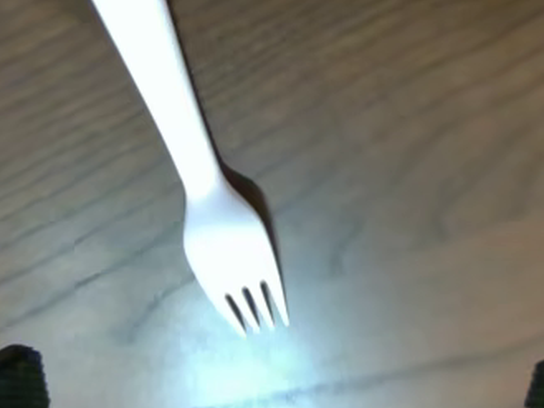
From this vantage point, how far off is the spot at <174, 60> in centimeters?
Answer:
15 centimeters
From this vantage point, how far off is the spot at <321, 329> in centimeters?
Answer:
19 centimeters
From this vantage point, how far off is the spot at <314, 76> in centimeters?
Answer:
16 centimeters
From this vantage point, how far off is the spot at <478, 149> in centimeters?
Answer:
17 centimeters
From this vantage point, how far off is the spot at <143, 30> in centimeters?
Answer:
15 centimeters
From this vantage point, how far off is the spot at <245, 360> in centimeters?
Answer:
19 centimeters
